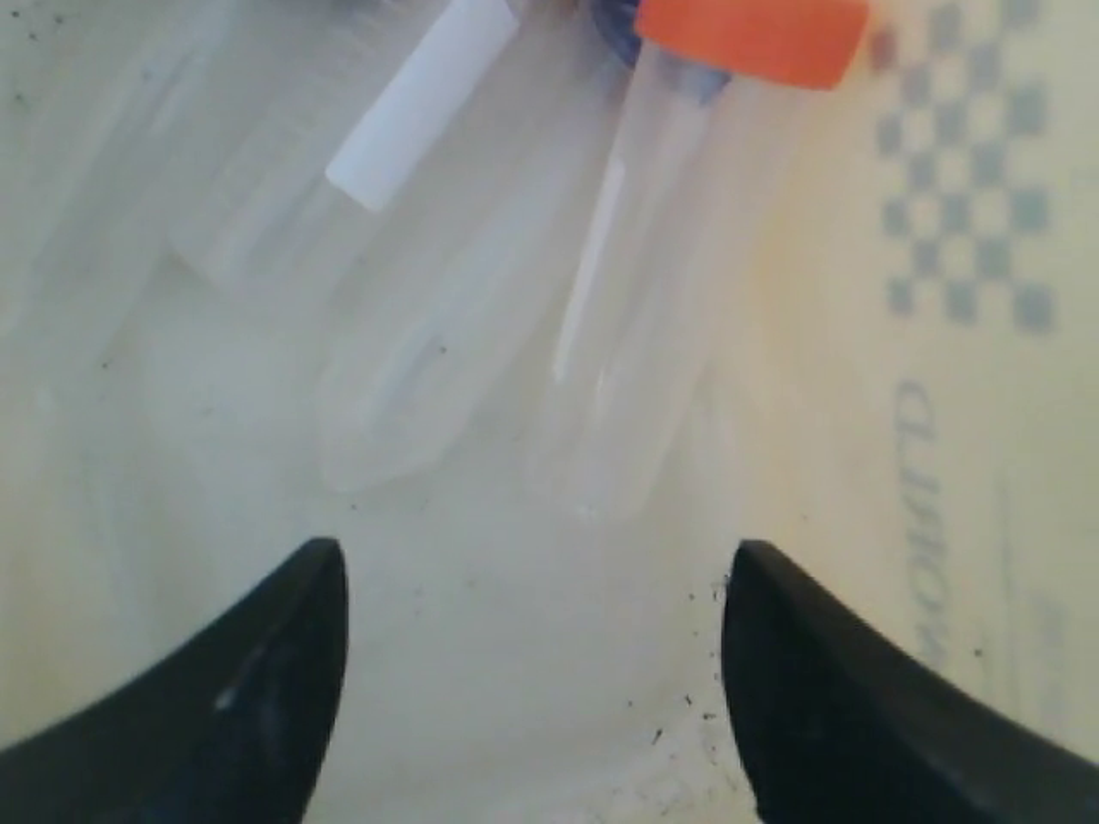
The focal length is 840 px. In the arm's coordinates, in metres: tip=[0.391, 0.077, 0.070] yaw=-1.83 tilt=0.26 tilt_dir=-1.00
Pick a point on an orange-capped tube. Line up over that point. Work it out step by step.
Orange-capped tube: pixel (608, 393)
Going straight down, the gripper lands at: (484, 465)
Offset right in the image ≈ 0.028 m
Offset up in the image ≈ 0.016 m
Image right, in the arm's axes = (cos(yaw), sin(yaw)) = (cos(-1.83), sin(-1.83)) = (-0.256, -0.967)
Image up, in the arm's axes = (-sin(yaw), cos(yaw)) = (0.967, -0.256)
Move = offset right × image right + offset up × image up = 0.028 × (-0.256, -0.967) + 0.016 × (0.967, -0.256) = (0.008, -0.031) m
Target = tip + move = (0.391, 0.077) + (0.008, -0.031) = (0.399, 0.046) m
Length of the move = √(0.008² + (-0.031)²) = 0.032 m
Lined up already (within 0.02 m)? 0.032 ≥ 0.02, so no
